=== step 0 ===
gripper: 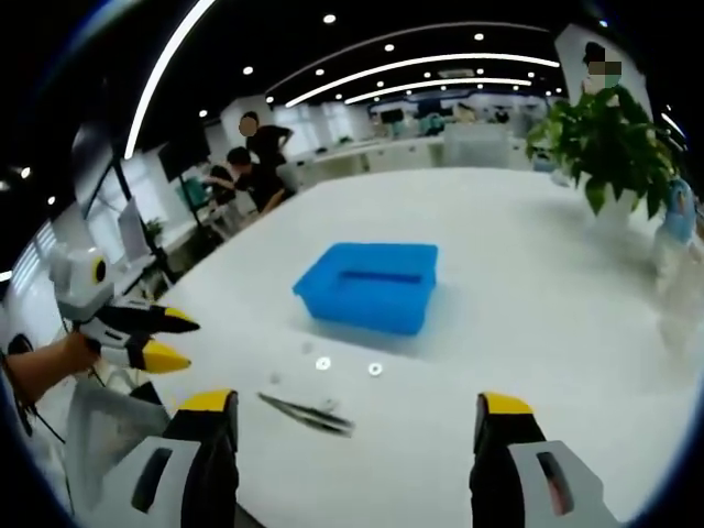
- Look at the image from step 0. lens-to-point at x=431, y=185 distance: 69.8 centimeters
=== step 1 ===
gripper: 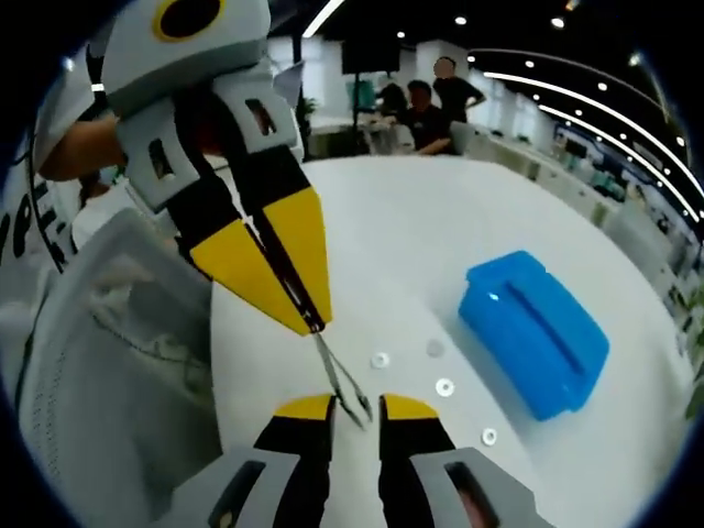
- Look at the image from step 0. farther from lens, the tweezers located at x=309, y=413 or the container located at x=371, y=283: The container
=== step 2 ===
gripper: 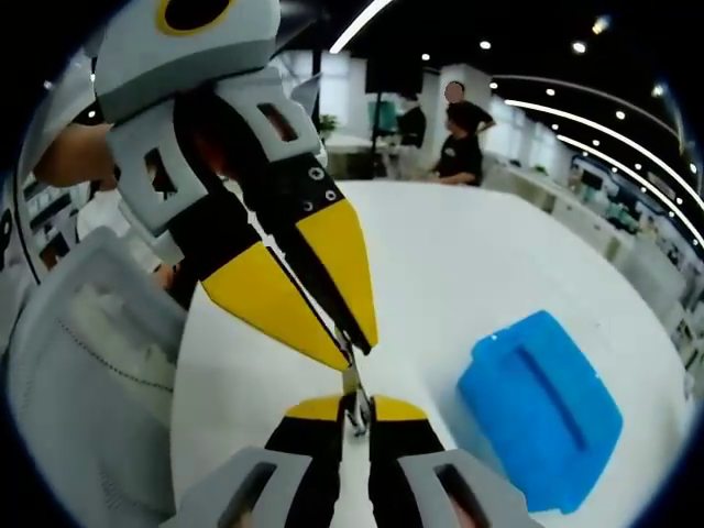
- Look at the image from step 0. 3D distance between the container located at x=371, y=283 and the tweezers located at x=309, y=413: 20.9 centimeters
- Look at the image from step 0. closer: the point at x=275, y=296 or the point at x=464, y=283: The point at x=464, y=283
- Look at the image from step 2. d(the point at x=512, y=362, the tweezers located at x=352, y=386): 19.9 centimeters
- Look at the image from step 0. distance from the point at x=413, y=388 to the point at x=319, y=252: 35.5 centimeters
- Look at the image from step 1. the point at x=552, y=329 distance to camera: 20.1 centimeters
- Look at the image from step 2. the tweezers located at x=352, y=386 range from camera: 9.1 centimeters
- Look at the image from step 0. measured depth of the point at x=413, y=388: 20.4 centimeters
